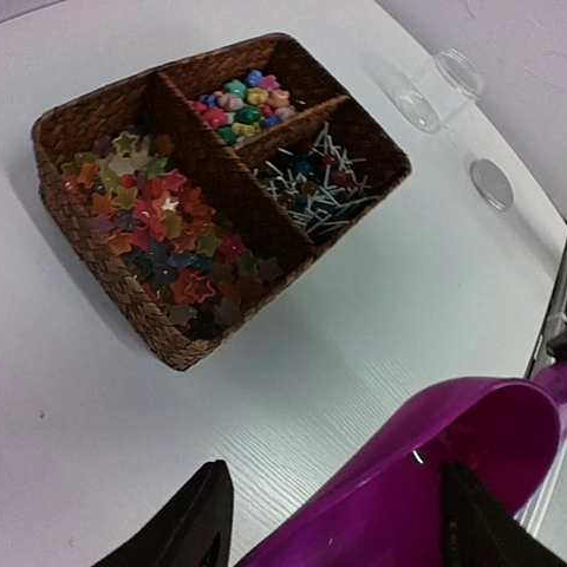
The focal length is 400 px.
Centering the claw on the brown woven wicker basket near (151, 97) means moving it 0.14 m left and 0.10 m up.
